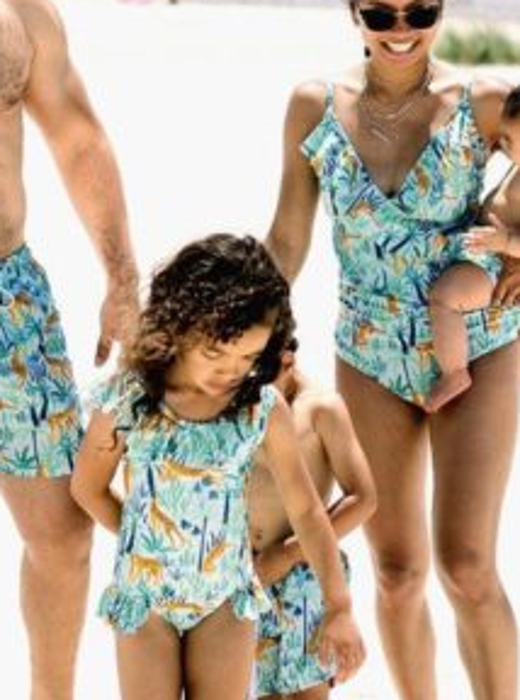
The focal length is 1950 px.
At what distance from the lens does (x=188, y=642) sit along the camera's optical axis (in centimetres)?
387

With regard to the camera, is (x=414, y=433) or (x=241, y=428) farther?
(x=414, y=433)

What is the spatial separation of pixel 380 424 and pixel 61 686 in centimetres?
102

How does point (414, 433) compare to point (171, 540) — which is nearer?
point (171, 540)

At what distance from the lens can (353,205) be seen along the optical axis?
444 cm

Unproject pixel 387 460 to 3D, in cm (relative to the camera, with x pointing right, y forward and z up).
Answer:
(29, 451, -25)

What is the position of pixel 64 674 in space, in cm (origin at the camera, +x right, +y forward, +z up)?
(-47, 472, -78)

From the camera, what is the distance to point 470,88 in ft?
14.8

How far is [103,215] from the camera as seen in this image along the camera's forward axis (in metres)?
4.78

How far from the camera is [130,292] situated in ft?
15.4

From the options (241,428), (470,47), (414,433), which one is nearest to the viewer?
(241,428)

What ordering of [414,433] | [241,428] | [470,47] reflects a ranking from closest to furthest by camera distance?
[241,428]
[414,433]
[470,47]

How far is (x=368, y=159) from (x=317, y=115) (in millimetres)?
176

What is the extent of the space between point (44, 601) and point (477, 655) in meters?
1.03

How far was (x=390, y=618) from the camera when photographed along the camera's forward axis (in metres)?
4.64

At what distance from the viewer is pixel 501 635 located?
14.6ft

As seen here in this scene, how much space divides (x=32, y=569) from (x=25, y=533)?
0.32 ft

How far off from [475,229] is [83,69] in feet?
48.4

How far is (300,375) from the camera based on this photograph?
13.5ft

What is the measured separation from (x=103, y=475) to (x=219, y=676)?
46 centimetres

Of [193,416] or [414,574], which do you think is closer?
[193,416]

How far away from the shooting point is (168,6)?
29.6m

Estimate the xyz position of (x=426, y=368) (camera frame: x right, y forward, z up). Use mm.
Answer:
(378, 4450, -41)
